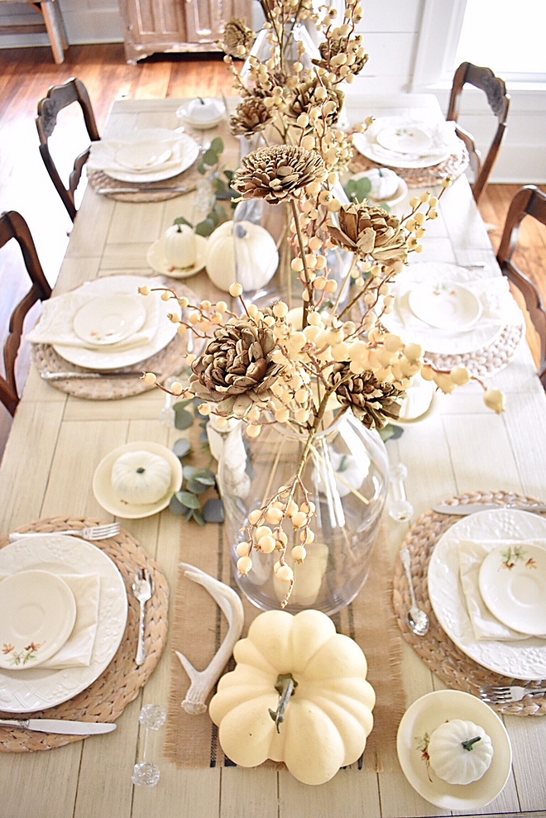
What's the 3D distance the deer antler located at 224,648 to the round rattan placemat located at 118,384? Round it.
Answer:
About 0.7 m apart.
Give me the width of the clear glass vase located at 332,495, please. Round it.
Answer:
Somewhere near 0.3 m.
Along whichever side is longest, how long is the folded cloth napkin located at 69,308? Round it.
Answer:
0.3 m, roughly.
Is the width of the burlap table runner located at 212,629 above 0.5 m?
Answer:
nope
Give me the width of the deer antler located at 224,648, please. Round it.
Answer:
Around 0.1 m across.
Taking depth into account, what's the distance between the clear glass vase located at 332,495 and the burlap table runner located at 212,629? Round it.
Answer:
Roughly 0.3 m in a straight line.
